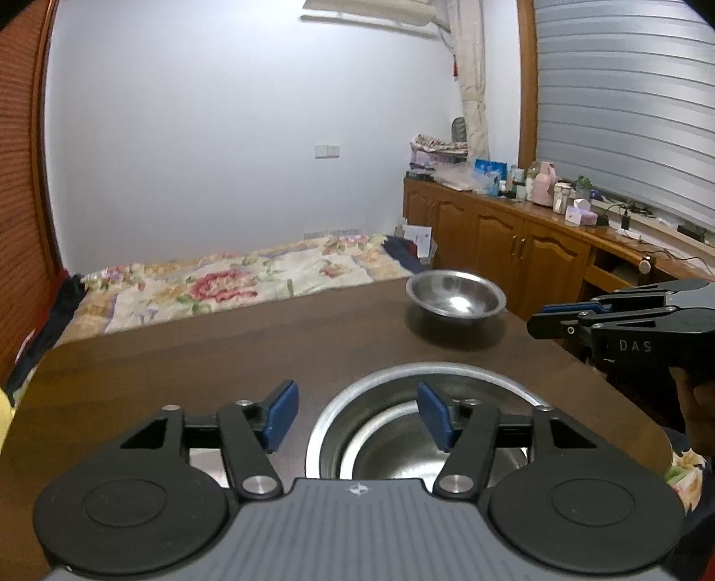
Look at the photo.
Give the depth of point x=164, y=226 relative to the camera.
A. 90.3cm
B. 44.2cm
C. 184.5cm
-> C
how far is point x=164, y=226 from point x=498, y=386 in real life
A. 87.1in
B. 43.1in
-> A
